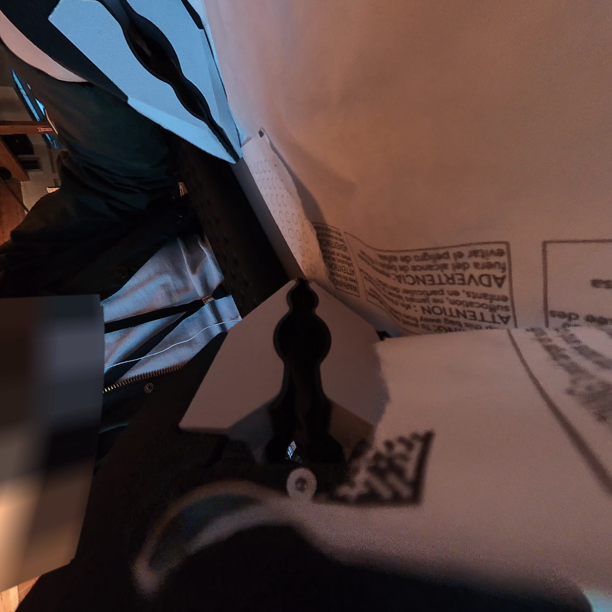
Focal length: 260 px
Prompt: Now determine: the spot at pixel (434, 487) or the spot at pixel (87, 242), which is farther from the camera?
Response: the spot at pixel (87, 242)

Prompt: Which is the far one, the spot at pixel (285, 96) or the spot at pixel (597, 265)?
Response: the spot at pixel (285, 96)

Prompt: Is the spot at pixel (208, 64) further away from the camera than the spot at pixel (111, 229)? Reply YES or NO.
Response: NO

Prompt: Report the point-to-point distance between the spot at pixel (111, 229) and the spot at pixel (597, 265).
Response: 48.7 cm

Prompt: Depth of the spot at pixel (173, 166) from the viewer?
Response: 35.2 cm

